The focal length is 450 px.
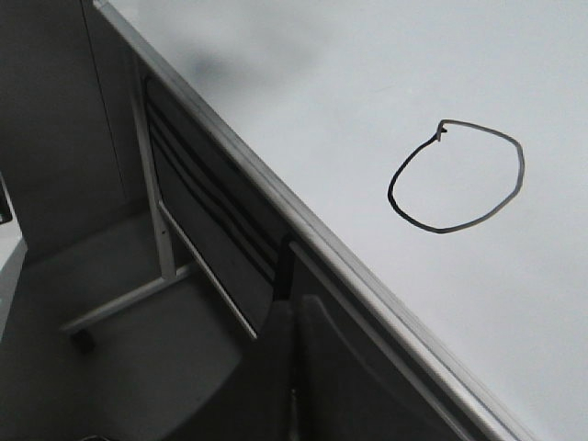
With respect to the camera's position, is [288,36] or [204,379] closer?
[288,36]

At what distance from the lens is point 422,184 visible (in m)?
0.375

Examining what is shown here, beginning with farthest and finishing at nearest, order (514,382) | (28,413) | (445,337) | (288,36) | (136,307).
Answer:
(136,307)
(28,413)
(288,36)
(445,337)
(514,382)

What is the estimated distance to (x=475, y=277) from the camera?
0.337 meters

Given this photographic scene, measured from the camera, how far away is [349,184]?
404 millimetres

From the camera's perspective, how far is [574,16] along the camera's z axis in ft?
1.174

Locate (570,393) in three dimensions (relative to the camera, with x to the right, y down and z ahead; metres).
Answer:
(0.176, 0.118, 0.293)

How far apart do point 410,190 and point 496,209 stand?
68 mm

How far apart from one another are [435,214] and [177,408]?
100.4 cm

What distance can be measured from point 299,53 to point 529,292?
311 millimetres

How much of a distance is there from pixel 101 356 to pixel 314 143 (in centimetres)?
105.6

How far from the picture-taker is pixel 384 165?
394 millimetres

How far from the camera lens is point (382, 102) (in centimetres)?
41.2

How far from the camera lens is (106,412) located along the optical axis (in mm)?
1122

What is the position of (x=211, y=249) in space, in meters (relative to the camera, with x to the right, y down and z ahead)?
(-0.158, 0.071, 0.826)

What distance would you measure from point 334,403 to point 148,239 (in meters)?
1.443

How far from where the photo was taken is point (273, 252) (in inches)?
23.64

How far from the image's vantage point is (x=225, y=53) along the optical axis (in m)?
0.518

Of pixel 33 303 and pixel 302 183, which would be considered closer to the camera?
pixel 302 183

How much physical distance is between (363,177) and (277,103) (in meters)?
0.131

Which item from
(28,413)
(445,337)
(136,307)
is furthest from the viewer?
(136,307)

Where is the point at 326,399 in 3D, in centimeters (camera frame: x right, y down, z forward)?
(0.5, 3.2, 7.6)

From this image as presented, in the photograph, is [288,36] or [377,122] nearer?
[377,122]
